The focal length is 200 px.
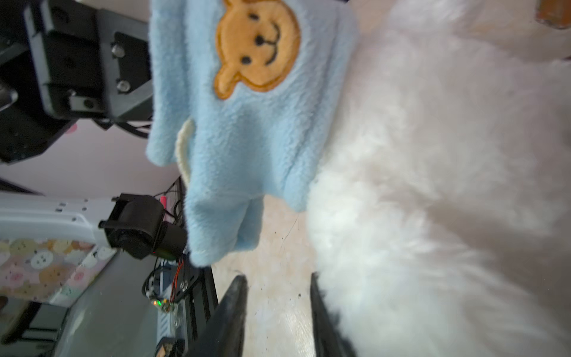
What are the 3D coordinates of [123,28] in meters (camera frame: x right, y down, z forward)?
(-0.100, -0.085, 0.130)

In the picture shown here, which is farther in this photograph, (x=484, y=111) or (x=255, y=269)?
(x=255, y=269)

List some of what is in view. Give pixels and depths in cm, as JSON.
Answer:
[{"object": "white fur", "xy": [433, 185], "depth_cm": 5.8}]

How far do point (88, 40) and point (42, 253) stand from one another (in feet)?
2.395

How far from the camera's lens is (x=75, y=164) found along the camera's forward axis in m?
0.553

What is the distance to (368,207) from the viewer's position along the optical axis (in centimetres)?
6.1

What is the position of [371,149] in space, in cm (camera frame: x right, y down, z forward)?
(3.1, -0.6, 6.6)

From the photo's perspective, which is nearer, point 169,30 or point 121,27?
point 169,30

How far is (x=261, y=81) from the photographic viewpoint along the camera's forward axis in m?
0.068

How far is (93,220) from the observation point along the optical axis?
31.6 centimetres

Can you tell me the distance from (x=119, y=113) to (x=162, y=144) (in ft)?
0.270

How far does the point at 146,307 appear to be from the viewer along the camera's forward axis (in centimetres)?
40.3

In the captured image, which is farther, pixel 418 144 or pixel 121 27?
pixel 121 27

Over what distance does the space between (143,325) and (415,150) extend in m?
0.517

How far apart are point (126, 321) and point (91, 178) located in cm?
39.0

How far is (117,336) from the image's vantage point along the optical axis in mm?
407

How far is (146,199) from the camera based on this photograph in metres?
0.362

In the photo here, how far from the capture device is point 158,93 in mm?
80
